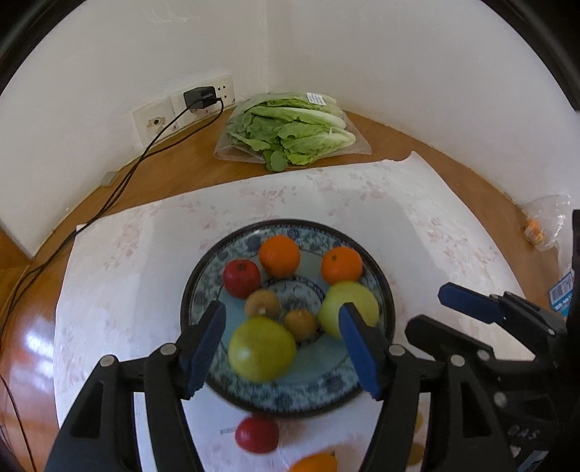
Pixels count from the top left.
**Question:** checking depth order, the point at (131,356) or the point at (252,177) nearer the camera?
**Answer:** Of the point at (252,177) and the point at (131,356), the one nearer the lens is the point at (131,356).

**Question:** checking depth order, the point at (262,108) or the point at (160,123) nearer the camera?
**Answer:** Of the point at (160,123) and the point at (262,108), the one nearer the lens is the point at (262,108).

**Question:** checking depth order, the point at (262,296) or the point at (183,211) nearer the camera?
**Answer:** Of the point at (183,211) and the point at (262,296), the one nearer the lens is the point at (262,296).

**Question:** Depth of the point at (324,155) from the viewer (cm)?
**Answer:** The distance from the camera to the point at (324,155) comes out to 30.4cm.

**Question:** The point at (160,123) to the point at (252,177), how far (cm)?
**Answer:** In the real scene, the point at (160,123) and the point at (252,177) are separated by 26.8cm, point to point.

